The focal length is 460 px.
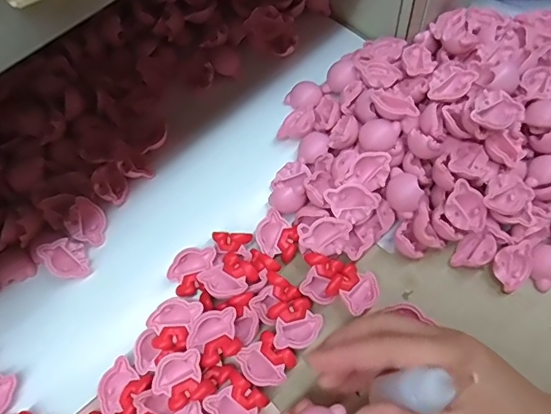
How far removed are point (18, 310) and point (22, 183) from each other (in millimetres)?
99

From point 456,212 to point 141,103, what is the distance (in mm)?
275

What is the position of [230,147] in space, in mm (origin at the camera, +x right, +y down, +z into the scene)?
(-38, -51, 394)

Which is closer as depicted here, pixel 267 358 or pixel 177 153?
pixel 267 358

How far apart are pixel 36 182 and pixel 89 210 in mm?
52

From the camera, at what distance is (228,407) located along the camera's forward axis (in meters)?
0.306

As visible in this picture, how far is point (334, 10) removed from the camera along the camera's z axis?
1.455 ft

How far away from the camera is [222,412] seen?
0.304m

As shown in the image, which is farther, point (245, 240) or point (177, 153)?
point (177, 153)

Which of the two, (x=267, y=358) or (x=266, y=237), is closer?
(x=267, y=358)

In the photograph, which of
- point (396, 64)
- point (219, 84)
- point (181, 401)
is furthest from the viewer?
point (219, 84)

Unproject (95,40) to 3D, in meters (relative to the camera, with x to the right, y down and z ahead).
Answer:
(-0.167, -0.155, 0.429)

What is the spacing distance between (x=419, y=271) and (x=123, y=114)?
0.905 feet

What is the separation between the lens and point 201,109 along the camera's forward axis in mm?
406

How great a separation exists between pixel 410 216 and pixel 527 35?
194 millimetres

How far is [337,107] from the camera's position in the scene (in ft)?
1.231

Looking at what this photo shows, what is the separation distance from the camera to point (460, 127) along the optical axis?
338 millimetres

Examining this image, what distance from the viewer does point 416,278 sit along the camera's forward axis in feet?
1.136

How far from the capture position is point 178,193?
38.2cm

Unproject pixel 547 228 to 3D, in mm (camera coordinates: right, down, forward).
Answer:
(200, 16, 340)

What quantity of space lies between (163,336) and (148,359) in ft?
0.092

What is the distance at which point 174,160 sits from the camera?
391mm

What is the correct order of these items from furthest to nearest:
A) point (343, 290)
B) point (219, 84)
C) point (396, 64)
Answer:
point (219, 84) → point (396, 64) → point (343, 290)
